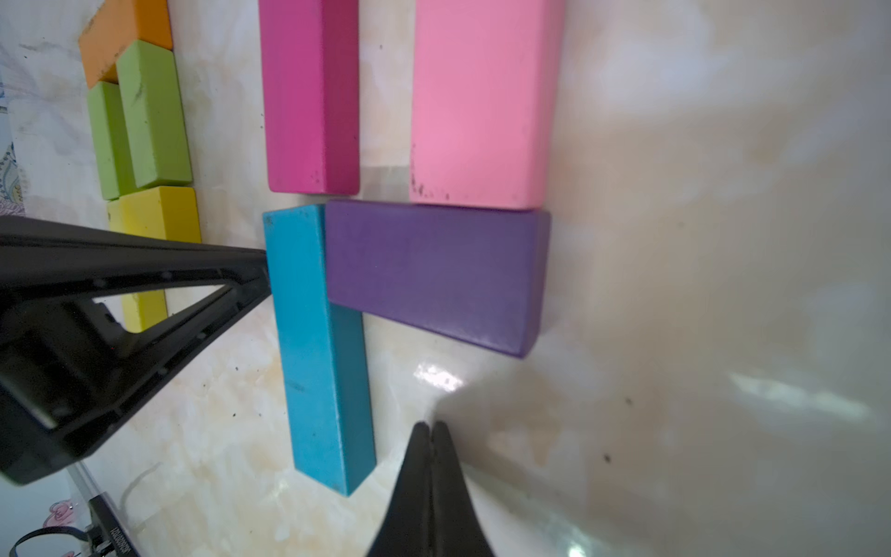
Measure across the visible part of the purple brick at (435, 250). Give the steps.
Actual size ≈ 2.8 cm
Opposite edges: (431, 331), (438, 206)
Size in the image = √((438 − 431)² + (331 − 206)²) = 125 px
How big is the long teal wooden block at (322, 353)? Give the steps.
Actual size ≈ 8.8 cm
Opposite edges: (303, 206), (341, 493)
Size in the image = √((341 − 303)² + (493 − 206)²) = 290 px
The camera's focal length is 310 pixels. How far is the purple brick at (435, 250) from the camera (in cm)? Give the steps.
Distance = focal length × actual size / size in the image = 310 × 2.8 / 125 = 6.9 cm
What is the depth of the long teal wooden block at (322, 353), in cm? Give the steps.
Distance = focal length × actual size / size in the image = 310 × 8.8 / 290 = 9.4 cm
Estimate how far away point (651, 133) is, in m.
0.06
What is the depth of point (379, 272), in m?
0.08
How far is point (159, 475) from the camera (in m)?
0.25
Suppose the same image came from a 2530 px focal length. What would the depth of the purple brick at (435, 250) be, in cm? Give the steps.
Distance = focal length × actual size / size in the image = 2530 × 2.8 / 125 = 56.7 cm
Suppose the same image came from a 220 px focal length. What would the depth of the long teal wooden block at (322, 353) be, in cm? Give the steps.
Distance = focal length × actual size / size in the image = 220 × 8.8 / 290 = 6.7 cm
